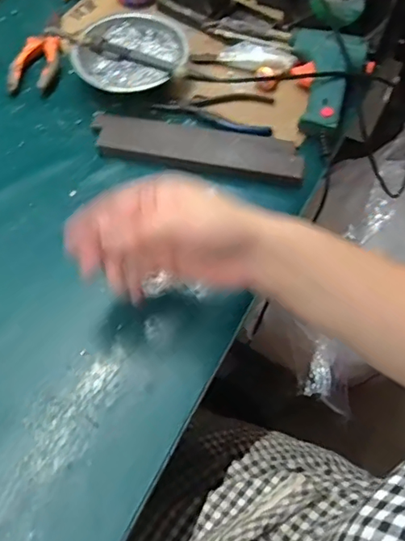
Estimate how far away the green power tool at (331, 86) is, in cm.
56.4
